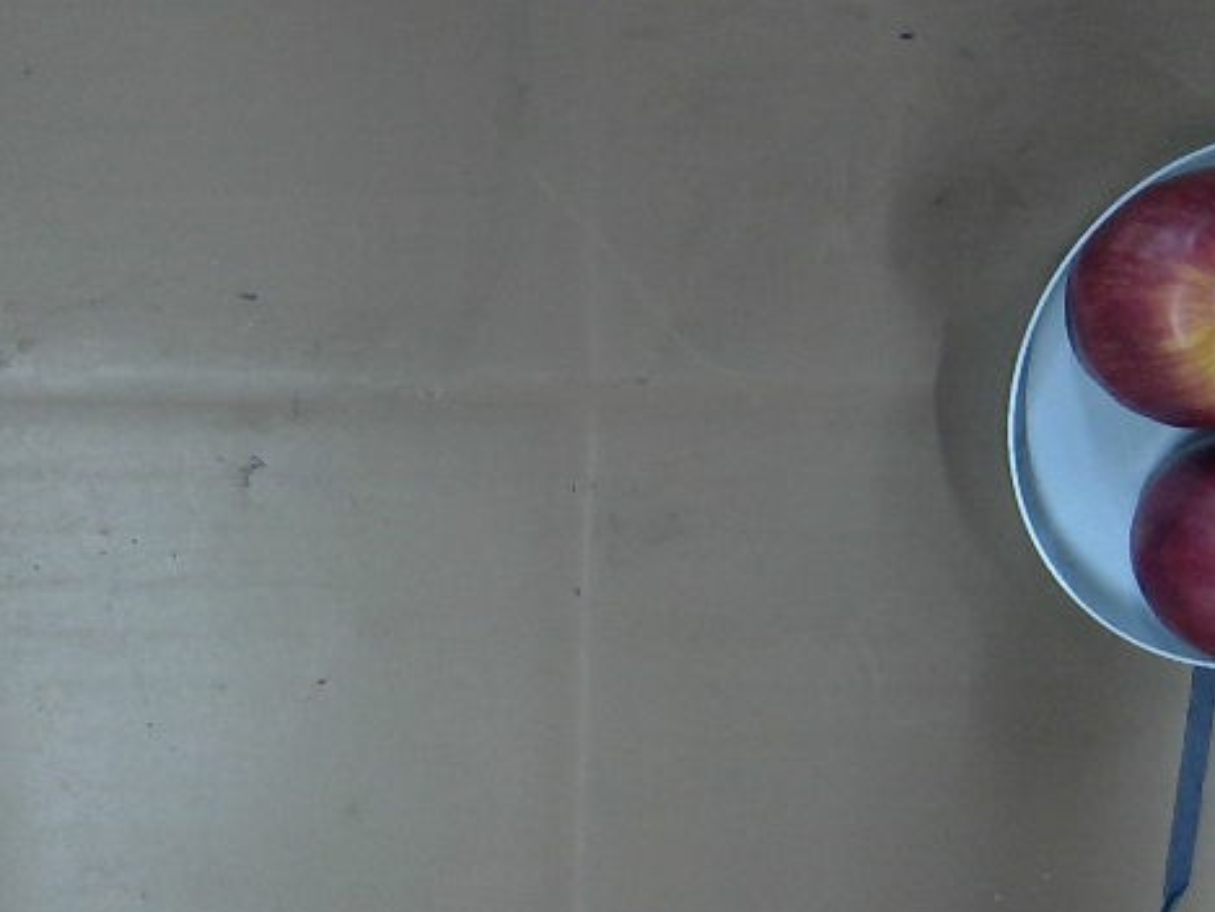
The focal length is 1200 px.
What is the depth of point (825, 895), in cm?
45.8
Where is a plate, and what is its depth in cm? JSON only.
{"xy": [1081, 452], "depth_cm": 41.4}
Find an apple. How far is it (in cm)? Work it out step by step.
Position in the image: (1198, 294)
Edges: (1196, 169), (1196, 426)
Size in pixels = 426 - 169 = 257 px
True size ≈ 7.7 cm
Distance = focal length × true size / size in pixels = 1200 × 7.7 / 257 = 36.0 cm
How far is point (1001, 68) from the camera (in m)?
0.40
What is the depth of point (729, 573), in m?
0.43
